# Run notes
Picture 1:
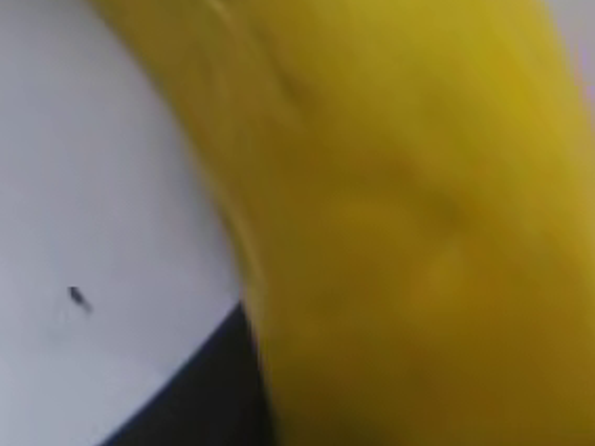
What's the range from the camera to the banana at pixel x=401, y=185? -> Looking through the camera, the banana at pixel x=401, y=185 is about 8.7 cm away.
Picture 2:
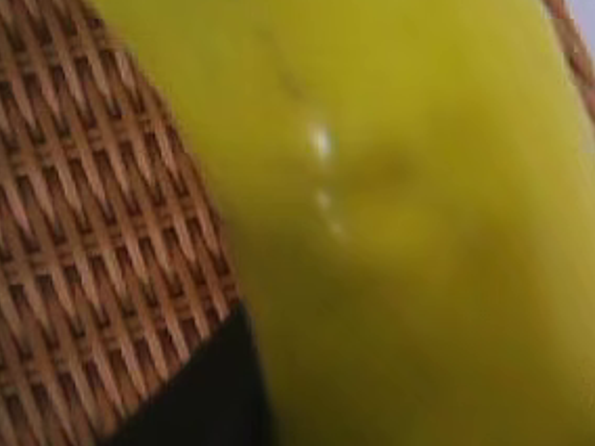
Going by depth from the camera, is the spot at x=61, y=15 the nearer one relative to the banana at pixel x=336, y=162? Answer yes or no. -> No.
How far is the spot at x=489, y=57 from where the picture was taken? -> From the lens, the spot at x=489, y=57 is about 8.5 cm away.
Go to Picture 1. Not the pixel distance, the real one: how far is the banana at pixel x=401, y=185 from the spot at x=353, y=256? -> Going straight from the banana at pixel x=401, y=185 to the spot at x=353, y=256 covers 0.7 cm.
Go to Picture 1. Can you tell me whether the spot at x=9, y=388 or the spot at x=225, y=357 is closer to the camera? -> Weighing the spot at x=9, y=388 against the spot at x=225, y=357 for camera distance, the nearer is the spot at x=225, y=357.
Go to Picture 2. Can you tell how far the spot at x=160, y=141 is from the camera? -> Along the camera's viewing axis, the spot at x=160, y=141 is 23.4 cm out.
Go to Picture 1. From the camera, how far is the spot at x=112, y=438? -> Relative to the camera, the spot at x=112, y=438 sits at a depth of 9.3 cm.
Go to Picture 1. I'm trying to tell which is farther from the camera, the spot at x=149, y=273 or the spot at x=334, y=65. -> Measured from the camera, the farther of the spot at x=149, y=273 and the spot at x=334, y=65 is the spot at x=149, y=273.
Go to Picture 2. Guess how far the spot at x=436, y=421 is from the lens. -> The spot at x=436, y=421 appears at a camera distance of 9.0 cm.
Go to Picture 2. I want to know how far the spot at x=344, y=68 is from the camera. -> Relative to the camera, the spot at x=344, y=68 sits at a depth of 8.4 cm.
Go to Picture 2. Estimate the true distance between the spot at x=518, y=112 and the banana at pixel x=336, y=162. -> The real-world distance between the spot at x=518, y=112 and the banana at pixel x=336, y=162 is approximately 1.5 cm.
